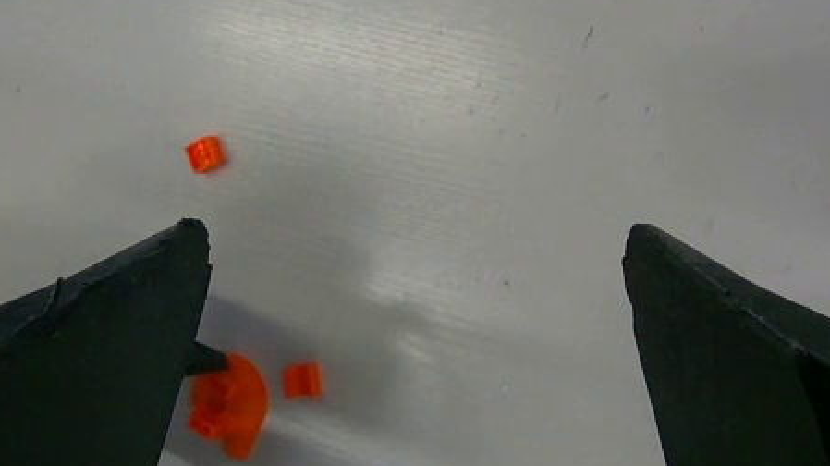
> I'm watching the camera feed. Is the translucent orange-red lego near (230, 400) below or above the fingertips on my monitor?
below
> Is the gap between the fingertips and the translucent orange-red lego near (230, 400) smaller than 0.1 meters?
nope
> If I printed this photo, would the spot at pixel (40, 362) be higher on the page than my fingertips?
nope
